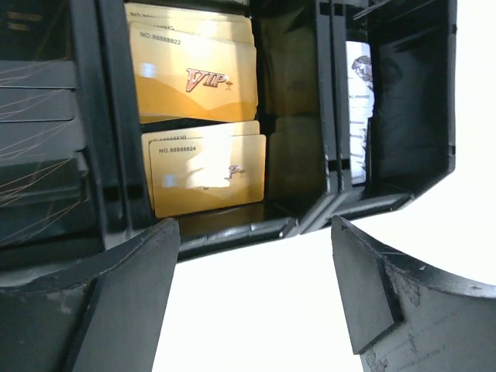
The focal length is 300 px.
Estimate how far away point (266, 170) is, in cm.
23.9
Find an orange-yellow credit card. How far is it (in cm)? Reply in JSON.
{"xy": [222, 131], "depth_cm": 21.3}
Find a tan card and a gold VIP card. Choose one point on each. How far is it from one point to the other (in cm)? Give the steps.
Tan card: at (233, 31), depth ≈ 21.3 cm
Gold VIP card: at (200, 174), depth ≈ 20.9 cm
Gap across the image ≈ 10.4 cm
Depth gap = 21.3 − 20.9 = 0.4 cm
Total distance = √(gap across the image² + depth gap²) = √(10.4² + 0.4²) = 10.4 cm
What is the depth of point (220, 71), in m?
0.210
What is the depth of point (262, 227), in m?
0.202
